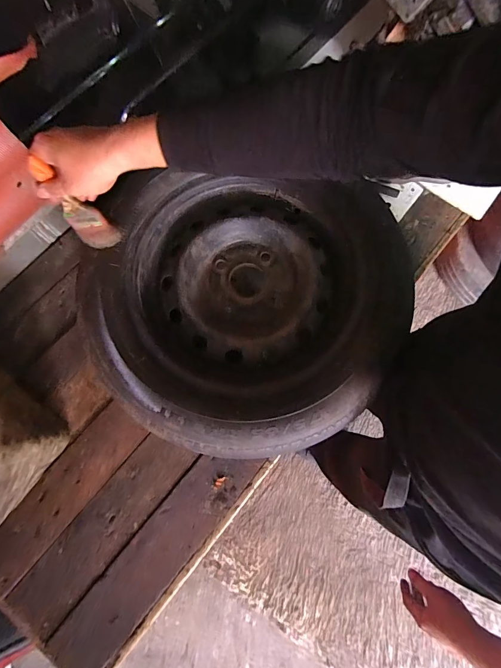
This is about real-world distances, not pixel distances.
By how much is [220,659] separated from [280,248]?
53.86 inches

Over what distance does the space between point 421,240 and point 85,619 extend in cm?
91.7

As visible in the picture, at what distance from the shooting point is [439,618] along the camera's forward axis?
1.644 ft

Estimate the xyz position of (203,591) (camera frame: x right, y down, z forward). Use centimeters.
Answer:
(-15.1, 82.4, 123.7)

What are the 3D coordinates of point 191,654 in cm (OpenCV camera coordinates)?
(-18.6, 101.9, 124.8)

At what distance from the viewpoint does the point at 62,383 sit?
684 millimetres

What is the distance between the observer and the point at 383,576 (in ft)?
3.956

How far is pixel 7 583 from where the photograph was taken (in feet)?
2.067

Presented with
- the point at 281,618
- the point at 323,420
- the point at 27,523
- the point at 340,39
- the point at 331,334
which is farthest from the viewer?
the point at 281,618

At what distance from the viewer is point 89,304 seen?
1.726 ft

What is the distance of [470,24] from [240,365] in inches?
30.03

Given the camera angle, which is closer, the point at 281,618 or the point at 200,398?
the point at 200,398

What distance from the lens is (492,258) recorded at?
108.4 centimetres

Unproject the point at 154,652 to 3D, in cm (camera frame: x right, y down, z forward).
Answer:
(-30.8, 101.5, 125.4)

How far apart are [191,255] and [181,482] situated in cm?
40.2

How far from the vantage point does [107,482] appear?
659 mm

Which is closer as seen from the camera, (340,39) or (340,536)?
(340,39)

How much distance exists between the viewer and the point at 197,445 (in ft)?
1.670

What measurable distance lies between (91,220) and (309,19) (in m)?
0.817

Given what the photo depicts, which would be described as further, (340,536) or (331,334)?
(340,536)

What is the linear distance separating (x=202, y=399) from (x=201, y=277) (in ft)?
0.679

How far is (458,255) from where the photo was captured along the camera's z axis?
3.949 feet

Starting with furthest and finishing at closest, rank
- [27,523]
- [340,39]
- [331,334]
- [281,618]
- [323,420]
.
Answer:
[281,618], [340,39], [27,523], [331,334], [323,420]
